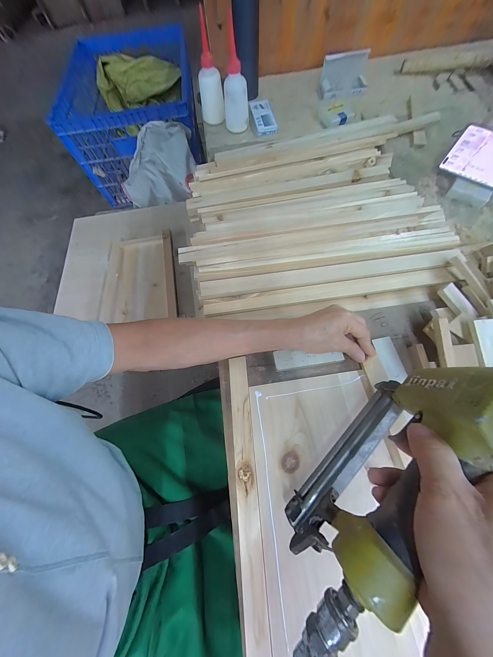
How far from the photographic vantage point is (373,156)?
493 millimetres

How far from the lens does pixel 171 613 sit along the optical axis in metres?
0.278

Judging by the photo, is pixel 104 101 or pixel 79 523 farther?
pixel 104 101

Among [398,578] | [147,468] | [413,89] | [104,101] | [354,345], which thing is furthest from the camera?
[104,101]

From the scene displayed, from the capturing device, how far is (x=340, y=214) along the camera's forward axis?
41.8 centimetres

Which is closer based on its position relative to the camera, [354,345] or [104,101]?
[354,345]

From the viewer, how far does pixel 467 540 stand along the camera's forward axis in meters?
0.116

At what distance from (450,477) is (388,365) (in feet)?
0.690

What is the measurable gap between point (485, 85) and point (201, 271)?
95.1 centimetres

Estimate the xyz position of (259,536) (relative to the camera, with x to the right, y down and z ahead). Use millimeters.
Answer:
(17, 259, 263)

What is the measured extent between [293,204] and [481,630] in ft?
1.747

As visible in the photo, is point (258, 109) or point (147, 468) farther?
point (258, 109)

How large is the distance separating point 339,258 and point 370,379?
0.206 metres

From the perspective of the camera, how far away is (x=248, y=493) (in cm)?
27.7

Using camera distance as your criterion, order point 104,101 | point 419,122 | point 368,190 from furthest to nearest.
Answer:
point 104,101 > point 419,122 > point 368,190

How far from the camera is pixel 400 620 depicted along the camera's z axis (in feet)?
0.439

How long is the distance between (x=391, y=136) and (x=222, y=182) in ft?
1.389

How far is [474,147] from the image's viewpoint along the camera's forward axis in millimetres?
425

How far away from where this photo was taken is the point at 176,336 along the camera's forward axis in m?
0.281

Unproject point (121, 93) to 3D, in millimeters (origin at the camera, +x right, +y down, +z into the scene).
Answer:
(-807, -1517, 1362)

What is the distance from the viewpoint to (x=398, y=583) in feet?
0.439

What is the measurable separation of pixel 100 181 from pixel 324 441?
1.662 m

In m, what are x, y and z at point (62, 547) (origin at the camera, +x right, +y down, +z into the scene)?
(-0.148, 0.176, 0.170)
